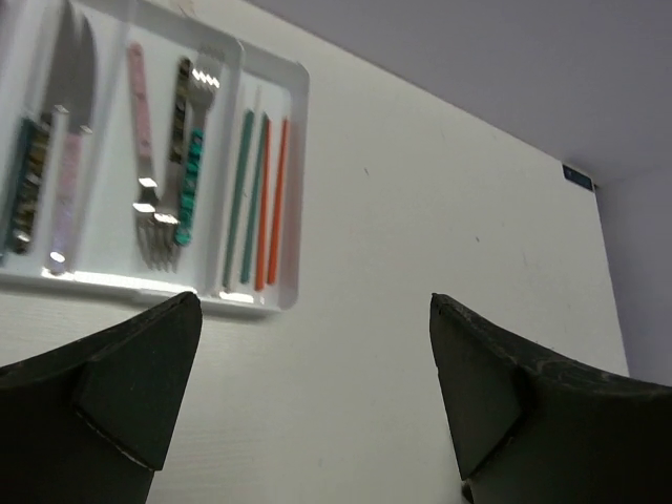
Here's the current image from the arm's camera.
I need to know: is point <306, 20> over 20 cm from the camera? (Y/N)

Y

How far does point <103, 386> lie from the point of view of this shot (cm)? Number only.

8.7

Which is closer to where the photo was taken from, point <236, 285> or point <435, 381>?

point <236, 285>

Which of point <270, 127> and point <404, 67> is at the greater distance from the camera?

point <404, 67>

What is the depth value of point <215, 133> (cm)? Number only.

41.0

